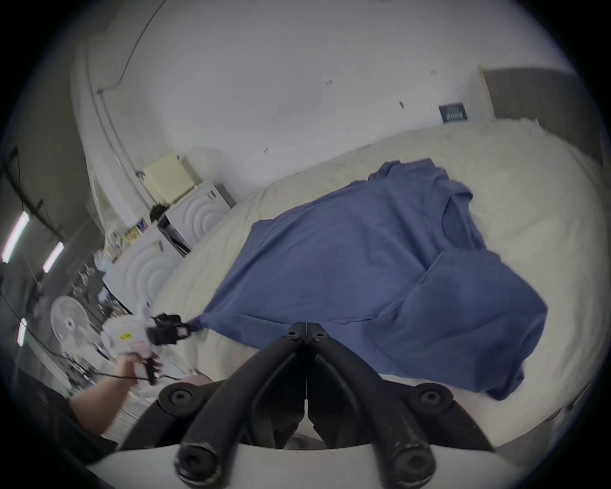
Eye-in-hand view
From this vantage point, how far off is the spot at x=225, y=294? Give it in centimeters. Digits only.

41.5

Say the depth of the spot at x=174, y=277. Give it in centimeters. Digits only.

84.1

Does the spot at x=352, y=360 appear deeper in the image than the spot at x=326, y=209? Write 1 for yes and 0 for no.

0

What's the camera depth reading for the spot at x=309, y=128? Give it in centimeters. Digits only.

102.2

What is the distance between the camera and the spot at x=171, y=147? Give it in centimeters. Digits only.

142.5

